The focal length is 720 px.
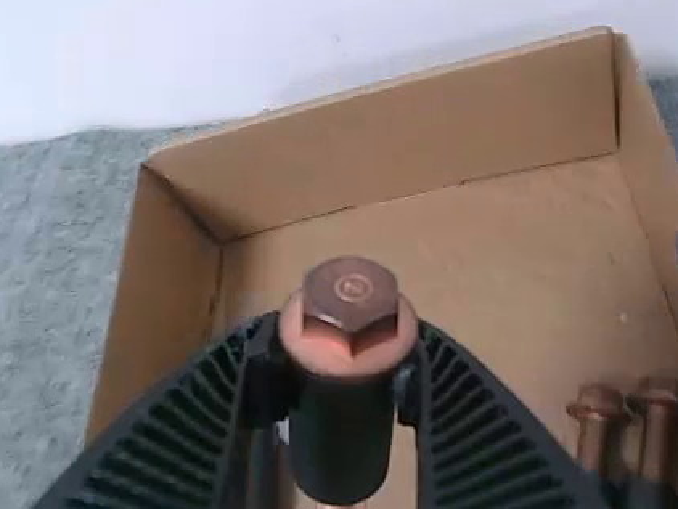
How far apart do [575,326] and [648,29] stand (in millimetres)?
134

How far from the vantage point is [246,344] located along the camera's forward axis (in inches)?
4.78

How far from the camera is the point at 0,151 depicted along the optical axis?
46.9cm

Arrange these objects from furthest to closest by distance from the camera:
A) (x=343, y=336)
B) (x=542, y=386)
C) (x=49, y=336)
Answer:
(x=49, y=336) → (x=542, y=386) → (x=343, y=336)

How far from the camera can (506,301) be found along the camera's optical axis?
286 millimetres

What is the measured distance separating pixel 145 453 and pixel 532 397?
0.636 feet

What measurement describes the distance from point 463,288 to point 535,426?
19.8 centimetres

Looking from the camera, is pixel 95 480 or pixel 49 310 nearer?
pixel 95 480

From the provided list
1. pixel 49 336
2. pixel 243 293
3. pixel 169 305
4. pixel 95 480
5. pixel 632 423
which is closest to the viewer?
pixel 95 480

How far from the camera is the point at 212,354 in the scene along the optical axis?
4.66 inches

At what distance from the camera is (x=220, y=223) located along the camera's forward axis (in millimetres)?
329

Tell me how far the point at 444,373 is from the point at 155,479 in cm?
4.6

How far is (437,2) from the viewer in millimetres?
311

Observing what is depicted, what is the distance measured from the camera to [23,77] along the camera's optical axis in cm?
40.8

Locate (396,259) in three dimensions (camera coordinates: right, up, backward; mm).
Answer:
(25, -2, -315)

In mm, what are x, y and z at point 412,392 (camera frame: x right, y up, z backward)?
(12, -22, -117)

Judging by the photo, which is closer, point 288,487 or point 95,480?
point 95,480

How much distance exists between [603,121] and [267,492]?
0.193 meters

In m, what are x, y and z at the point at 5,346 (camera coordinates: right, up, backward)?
(-0.164, -0.045, -0.372)

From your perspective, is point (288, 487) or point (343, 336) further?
point (288, 487)

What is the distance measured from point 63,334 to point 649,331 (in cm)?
26.7

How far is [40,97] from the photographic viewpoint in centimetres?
42.0

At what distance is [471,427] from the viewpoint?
0.102 metres
